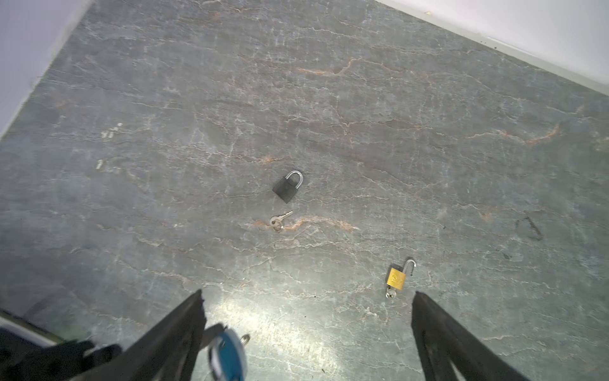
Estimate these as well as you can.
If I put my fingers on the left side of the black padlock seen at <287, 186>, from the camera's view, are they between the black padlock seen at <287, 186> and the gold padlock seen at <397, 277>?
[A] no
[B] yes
A

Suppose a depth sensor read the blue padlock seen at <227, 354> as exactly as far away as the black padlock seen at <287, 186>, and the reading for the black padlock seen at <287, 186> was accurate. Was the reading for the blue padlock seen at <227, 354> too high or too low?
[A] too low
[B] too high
B

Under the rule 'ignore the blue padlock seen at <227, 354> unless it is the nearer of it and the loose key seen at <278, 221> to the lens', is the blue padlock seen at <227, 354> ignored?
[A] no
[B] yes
A

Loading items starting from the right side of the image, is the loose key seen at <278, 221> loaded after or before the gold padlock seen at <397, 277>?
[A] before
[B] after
B

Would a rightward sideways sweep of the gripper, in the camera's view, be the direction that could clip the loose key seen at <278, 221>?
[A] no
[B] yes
A

